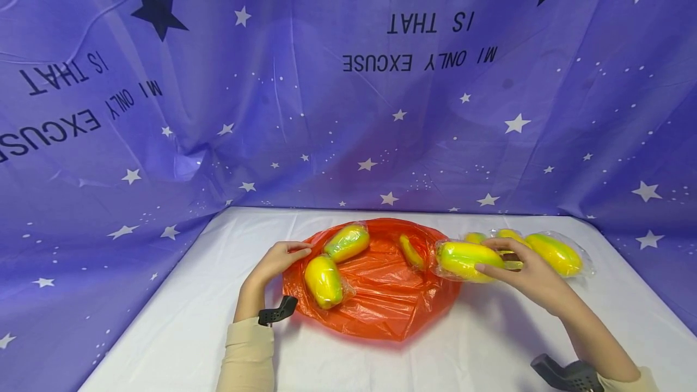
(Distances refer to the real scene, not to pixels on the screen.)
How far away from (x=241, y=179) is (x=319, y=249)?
1.015 feet

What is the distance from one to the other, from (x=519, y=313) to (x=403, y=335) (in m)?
0.239

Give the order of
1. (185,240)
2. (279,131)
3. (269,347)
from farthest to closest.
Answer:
(185,240) → (279,131) → (269,347)

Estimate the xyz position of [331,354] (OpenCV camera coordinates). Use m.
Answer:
(-0.032, 0.297, 0.432)

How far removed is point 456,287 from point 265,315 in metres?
0.332

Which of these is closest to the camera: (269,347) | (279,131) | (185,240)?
(269,347)

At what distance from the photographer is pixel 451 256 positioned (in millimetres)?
413

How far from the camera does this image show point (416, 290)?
0.506m

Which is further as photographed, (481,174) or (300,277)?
(481,174)

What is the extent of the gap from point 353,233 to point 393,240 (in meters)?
0.112

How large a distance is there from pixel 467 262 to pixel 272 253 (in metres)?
0.341

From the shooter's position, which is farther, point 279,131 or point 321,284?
point 279,131

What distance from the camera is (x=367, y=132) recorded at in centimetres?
52.4

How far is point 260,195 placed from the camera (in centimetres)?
71.5

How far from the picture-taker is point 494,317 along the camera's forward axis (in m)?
0.473

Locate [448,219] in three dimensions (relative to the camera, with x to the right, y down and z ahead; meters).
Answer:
(0.266, 0.069, 0.688)

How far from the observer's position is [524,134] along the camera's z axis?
1.709 ft

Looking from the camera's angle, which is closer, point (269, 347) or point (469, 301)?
point (269, 347)

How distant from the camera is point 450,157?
1.893 feet

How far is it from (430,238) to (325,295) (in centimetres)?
23.9

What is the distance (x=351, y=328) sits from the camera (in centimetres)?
42.1

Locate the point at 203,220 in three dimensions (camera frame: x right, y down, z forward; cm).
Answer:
(-40.5, 7.4, 70.7)

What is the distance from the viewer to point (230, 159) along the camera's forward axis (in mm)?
619
